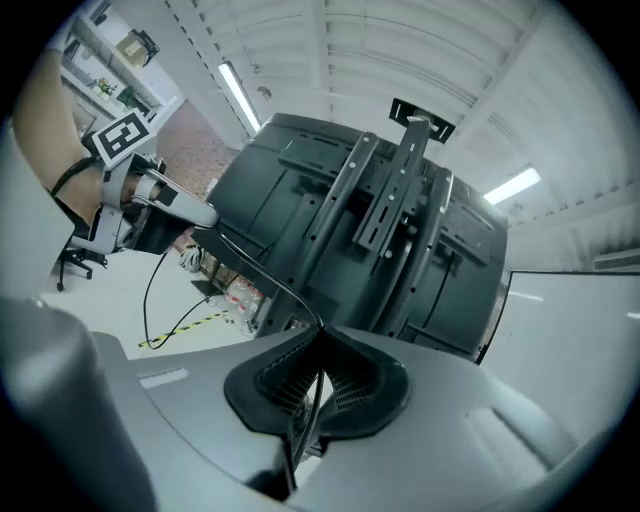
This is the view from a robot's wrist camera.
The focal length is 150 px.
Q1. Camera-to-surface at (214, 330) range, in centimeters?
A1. 128.4 cm.

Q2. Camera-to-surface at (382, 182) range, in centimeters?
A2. 33.7 cm.

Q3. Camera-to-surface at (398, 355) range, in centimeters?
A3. 6.3 cm.

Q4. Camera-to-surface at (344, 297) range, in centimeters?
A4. 35.8 cm.

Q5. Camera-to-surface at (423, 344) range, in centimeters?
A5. 32.4 cm.

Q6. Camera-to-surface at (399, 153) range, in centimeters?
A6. 34.4 cm.

